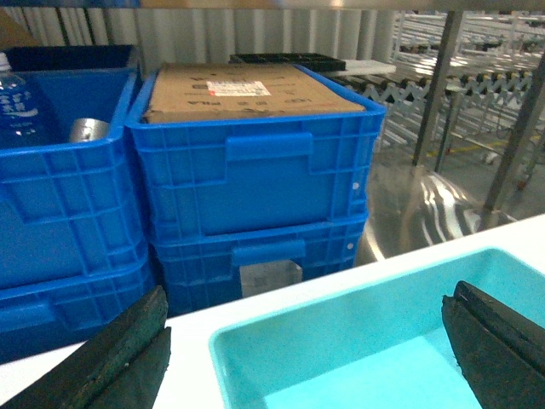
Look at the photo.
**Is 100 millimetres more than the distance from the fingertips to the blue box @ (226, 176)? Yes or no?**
No.

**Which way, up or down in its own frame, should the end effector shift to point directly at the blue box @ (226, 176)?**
Down.

